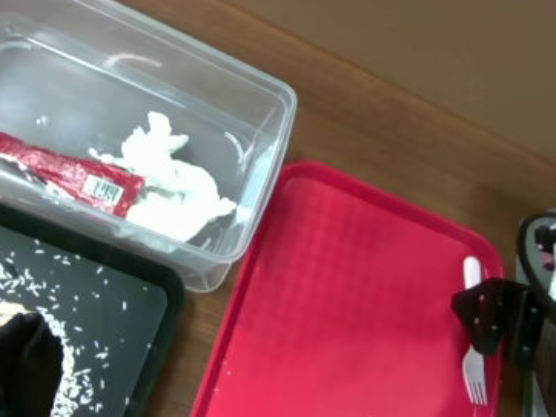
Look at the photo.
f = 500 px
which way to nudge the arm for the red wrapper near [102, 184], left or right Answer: left
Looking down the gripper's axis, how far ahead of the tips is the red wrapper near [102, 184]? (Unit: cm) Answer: 31.9
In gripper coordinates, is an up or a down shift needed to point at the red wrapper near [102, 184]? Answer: down
